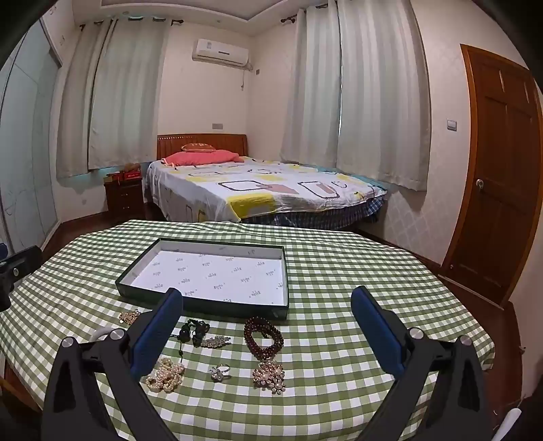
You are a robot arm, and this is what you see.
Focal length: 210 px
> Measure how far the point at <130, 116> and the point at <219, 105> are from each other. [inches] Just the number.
50.9
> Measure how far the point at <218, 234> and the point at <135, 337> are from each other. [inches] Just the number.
21.5
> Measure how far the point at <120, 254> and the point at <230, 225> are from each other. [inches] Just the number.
15.0
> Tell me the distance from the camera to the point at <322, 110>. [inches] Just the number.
68.2
